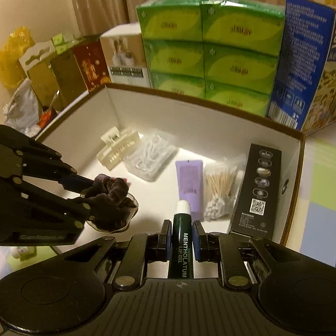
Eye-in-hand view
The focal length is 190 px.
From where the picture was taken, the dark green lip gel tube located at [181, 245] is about 11.3 centimetres away.
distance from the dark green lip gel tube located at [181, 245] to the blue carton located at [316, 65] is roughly 31.6 centimetres
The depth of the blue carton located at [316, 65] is 20.0 centimetres.
